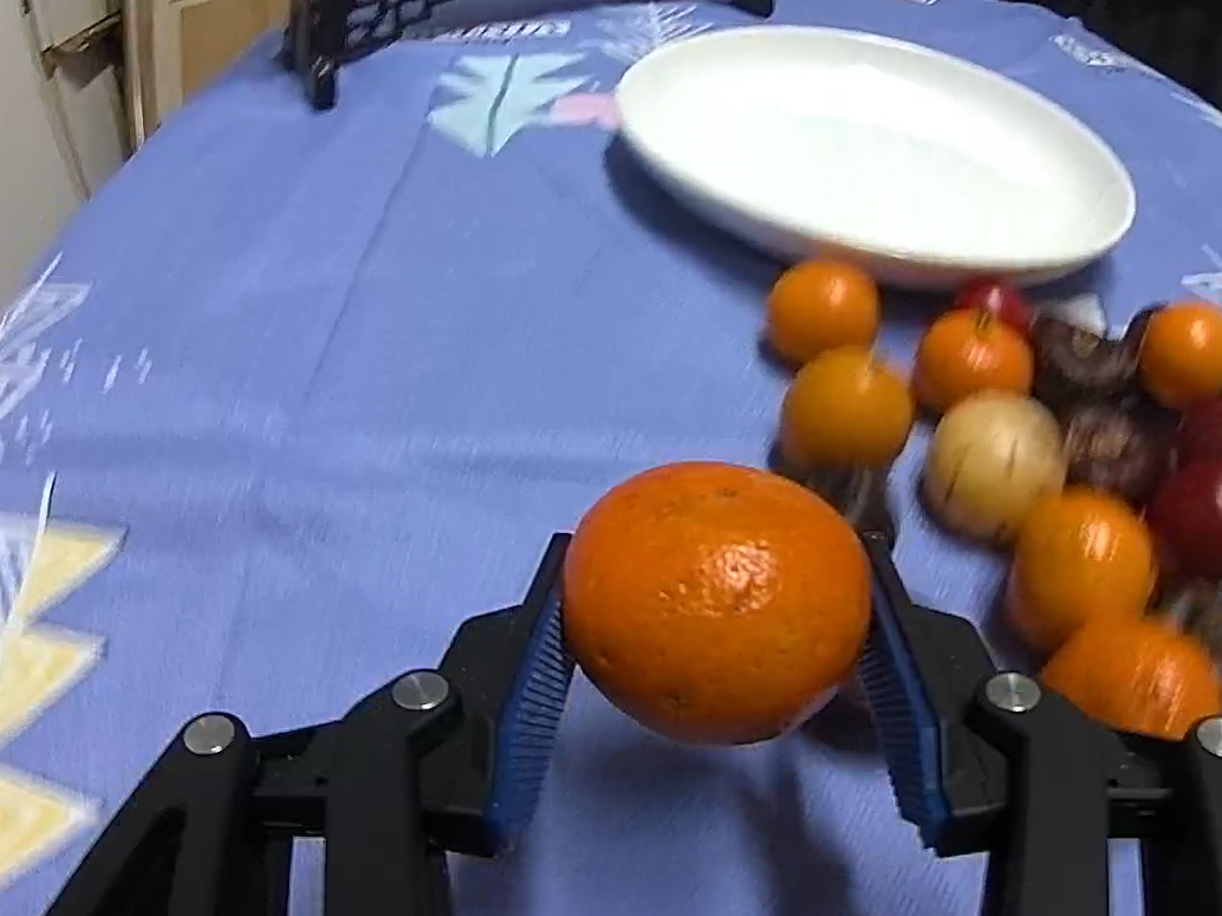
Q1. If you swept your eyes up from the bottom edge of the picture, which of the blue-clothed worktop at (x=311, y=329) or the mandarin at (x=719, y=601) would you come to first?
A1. the mandarin

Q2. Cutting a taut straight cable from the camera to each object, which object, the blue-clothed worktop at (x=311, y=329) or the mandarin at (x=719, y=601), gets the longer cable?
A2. the blue-clothed worktop

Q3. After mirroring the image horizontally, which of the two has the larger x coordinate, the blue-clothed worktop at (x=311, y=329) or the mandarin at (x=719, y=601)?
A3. the blue-clothed worktop

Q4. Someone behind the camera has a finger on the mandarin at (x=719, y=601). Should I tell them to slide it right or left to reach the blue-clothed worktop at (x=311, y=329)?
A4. left

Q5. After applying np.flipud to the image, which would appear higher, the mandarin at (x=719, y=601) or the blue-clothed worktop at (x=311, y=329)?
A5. the mandarin

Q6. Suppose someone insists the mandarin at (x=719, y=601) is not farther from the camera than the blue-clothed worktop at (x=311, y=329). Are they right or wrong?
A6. right

